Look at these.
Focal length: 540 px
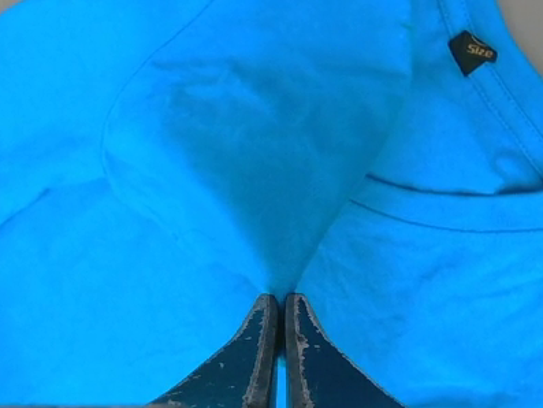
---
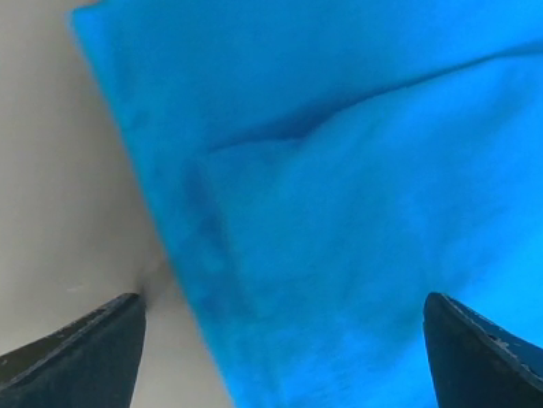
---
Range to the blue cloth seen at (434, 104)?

Approximately 135 millimeters

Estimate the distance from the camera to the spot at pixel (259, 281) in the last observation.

Approximately 145 millimeters

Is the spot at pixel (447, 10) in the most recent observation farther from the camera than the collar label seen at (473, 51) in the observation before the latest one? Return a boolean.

False

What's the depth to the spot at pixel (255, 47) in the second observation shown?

Approximately 126 millimeters

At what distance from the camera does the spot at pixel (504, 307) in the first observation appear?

Approximately 246 millimeters

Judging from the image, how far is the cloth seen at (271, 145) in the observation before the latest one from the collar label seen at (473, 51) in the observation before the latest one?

Approximately 101 millimeters

